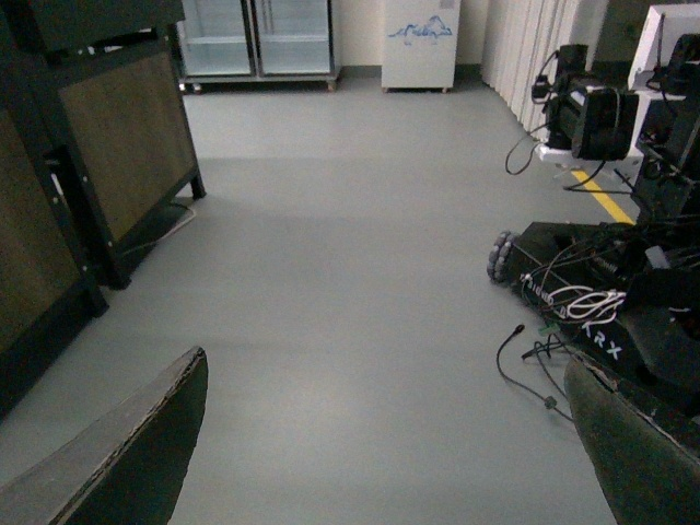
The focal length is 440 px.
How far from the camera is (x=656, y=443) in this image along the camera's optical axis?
73 millimetres

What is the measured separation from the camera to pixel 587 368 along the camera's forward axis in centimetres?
9.1

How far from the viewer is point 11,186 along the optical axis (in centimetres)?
93.5

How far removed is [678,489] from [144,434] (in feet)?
0.287

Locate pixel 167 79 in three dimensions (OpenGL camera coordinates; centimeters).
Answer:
(-65.6, 67.8, -155.3)

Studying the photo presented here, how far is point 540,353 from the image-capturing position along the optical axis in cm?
99.4

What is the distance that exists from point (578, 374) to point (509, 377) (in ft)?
3.013

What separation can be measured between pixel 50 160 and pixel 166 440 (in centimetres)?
126.7

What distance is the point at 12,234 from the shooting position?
93.7 cm

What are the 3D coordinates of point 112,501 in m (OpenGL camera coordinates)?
(-0.037, -0.036, -0.066)

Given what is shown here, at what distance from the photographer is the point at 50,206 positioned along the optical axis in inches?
40.82

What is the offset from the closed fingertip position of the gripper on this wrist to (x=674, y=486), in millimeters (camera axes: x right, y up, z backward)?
(45, -13, 30)

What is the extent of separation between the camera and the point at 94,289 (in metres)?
1.137

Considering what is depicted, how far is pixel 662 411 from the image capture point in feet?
0.252

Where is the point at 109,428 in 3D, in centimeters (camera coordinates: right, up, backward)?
(-4.0, -2.7, -7.1)

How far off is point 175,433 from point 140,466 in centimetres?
1.1

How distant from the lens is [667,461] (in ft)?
0.233

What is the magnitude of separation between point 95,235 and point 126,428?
1.301 meters

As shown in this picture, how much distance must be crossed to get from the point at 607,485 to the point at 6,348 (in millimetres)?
1155
